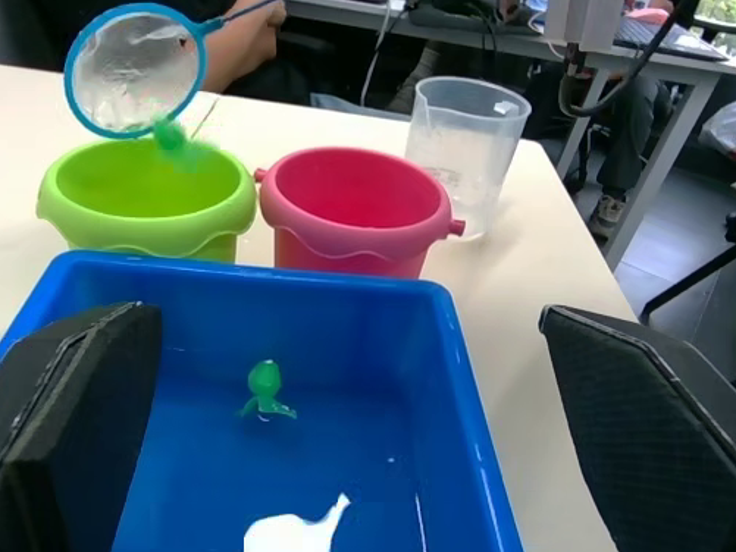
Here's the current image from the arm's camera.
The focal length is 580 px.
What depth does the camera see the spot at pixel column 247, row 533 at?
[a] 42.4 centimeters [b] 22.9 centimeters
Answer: [b]
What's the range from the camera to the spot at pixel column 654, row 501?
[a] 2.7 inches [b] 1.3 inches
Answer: [a]
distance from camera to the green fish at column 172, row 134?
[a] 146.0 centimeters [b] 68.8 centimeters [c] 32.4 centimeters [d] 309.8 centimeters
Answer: [c]
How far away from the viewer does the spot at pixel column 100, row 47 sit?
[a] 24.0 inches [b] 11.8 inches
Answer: [b]
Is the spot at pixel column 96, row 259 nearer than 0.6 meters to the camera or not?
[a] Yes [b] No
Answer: [a]
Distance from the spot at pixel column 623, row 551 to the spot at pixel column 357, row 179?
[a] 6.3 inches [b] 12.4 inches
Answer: [b]
